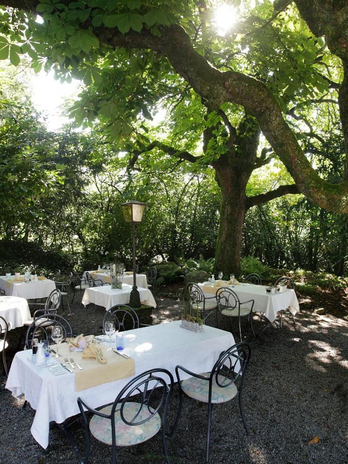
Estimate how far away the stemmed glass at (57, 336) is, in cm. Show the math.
Opposite edges: (57, 324), (57, 346)
Real size ~ 21.8 cm
Size in the image = 346 - 324 = 22 px
Focal length ~ 370 px
Distance = focal length * real size / size in the image = 370 * 21.8 / 22 = 366.6 cm
